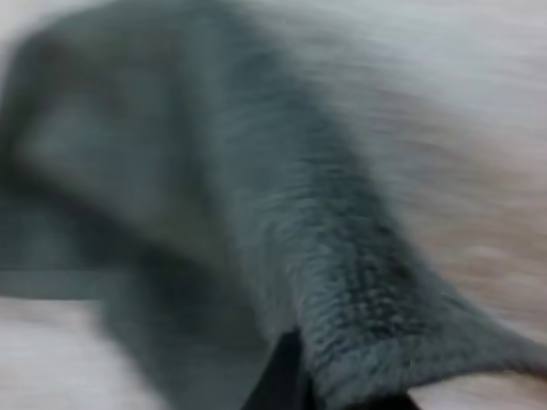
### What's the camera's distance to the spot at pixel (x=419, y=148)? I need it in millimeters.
Around 229 mm

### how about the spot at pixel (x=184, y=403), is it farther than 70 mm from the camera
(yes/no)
Yes

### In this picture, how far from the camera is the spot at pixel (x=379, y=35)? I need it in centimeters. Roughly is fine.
Around 24 cm

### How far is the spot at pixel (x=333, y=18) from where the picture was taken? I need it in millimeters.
Around 244 mm

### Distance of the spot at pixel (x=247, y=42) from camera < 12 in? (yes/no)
Yes

